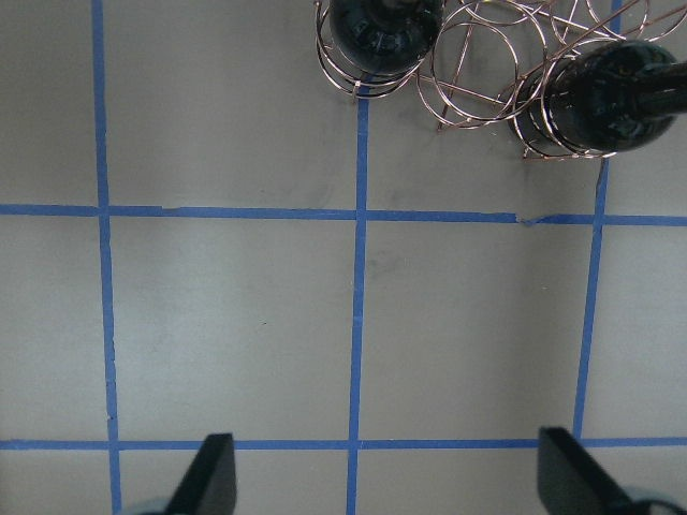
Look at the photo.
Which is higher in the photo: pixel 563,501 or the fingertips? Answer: the fingertips
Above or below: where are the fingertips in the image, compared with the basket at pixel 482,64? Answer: below
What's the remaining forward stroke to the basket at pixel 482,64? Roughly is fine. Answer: approximately 32 cm
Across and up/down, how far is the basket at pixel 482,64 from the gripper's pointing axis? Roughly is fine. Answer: 11 cm to the right, then 21 cm up
